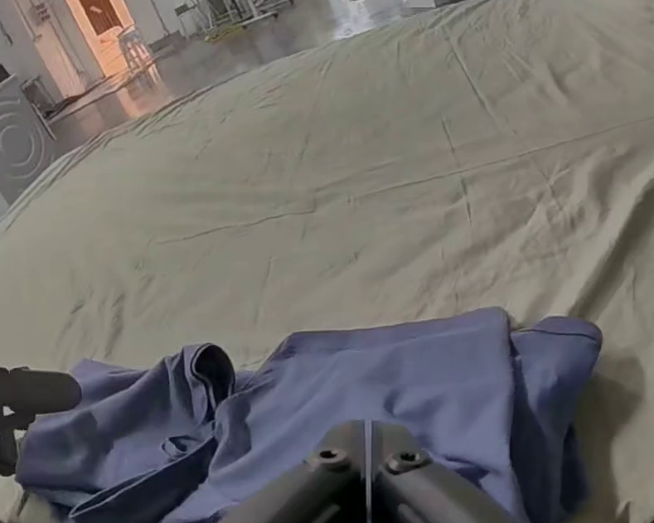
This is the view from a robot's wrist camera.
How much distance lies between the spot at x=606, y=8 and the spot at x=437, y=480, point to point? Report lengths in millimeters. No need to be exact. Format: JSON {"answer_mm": 906}
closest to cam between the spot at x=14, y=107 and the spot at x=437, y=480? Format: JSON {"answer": "spot at x=437, y=480"}
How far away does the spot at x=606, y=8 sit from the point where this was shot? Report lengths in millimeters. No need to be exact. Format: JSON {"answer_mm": 666}
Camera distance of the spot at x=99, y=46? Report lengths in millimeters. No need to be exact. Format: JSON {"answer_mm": 6446}
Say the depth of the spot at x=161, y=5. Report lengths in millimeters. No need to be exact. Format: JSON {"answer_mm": 6044}
